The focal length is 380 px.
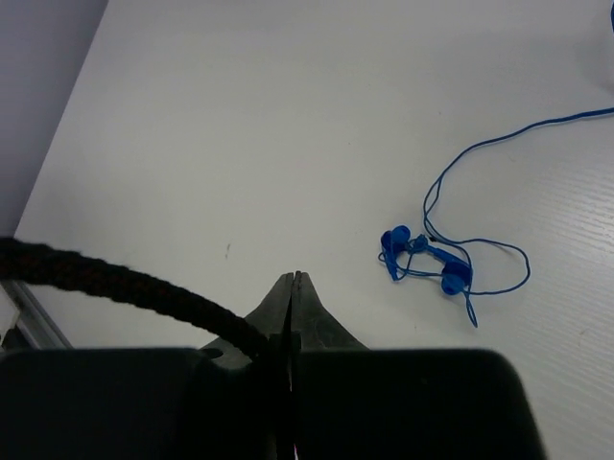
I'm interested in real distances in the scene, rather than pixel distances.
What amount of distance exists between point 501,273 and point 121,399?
0.21 metres

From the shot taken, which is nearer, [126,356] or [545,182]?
[126,356]

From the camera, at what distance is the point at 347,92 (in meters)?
0.29

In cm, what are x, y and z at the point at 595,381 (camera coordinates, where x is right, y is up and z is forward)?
(13.4, -7.0, 17.6)

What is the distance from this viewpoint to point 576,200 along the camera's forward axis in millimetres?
194

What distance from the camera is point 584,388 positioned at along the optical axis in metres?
0.18

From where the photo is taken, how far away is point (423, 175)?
0.793 ft

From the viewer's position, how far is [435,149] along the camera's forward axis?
241mm

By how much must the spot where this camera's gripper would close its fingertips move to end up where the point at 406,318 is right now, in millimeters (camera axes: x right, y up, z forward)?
(64, -33, 80)

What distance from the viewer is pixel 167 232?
372 mm

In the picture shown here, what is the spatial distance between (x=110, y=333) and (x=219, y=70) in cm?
29.2

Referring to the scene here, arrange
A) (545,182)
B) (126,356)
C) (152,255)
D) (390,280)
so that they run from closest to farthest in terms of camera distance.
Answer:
(126,356), (545,182), (390,280), (152,255)

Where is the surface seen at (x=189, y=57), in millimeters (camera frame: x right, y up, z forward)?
(-131, 193, 414)

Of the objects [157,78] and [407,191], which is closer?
[407,191]

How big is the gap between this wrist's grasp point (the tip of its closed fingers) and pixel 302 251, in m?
0.13

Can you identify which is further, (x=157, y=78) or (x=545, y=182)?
(x=157, y=78)

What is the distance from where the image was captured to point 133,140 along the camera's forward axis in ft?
1.45

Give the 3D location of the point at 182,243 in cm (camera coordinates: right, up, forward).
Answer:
(-11.8, -1.0, 35.6)

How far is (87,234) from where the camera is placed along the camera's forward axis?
45.5 cm

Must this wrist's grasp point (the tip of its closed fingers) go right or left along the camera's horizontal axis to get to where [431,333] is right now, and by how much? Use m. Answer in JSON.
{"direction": "right", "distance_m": 0.076}

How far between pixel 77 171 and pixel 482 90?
49.6 cm

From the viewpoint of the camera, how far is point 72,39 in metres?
0.60

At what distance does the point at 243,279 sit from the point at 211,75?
218 millimetres

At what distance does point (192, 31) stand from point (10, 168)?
0.40 m

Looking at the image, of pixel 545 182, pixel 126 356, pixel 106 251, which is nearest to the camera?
pixel 126 356

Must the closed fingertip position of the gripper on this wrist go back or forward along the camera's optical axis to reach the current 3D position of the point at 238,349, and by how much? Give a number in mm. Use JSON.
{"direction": "back", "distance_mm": 74}

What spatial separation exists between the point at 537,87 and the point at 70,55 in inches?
26.50
